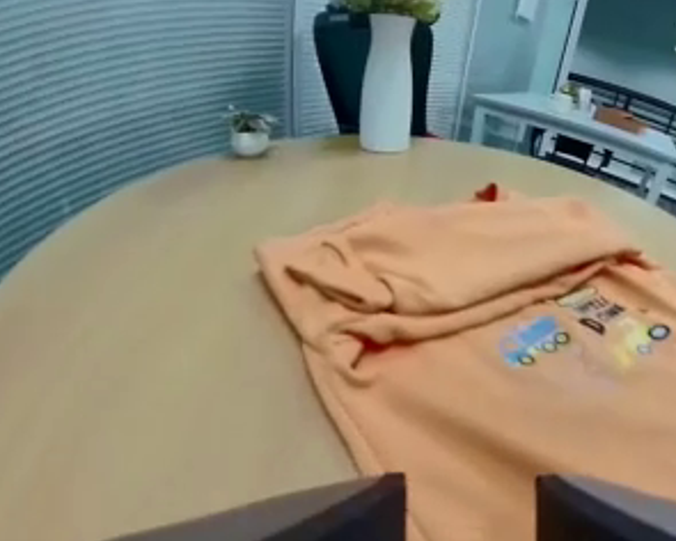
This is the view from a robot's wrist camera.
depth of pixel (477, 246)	0.288 m
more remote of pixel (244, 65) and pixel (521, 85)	Pixel (521, 85)
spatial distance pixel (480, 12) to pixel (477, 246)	1.962 m
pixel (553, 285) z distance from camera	0.253 m
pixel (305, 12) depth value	1.016 m
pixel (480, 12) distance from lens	1.561 m
